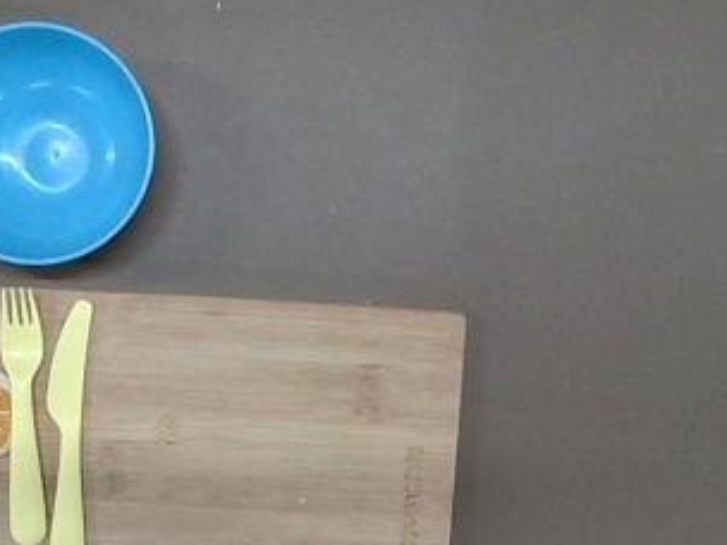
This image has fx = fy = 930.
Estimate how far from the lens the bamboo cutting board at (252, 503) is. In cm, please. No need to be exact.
56 centimeters

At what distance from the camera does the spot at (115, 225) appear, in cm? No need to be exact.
52 centimeters

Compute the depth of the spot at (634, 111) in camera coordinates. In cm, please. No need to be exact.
61 centimeters

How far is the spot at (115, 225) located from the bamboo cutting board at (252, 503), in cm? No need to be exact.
19 centimeters

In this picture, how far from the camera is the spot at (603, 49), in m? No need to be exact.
0.60 meters

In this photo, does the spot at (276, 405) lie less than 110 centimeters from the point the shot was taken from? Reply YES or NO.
YES

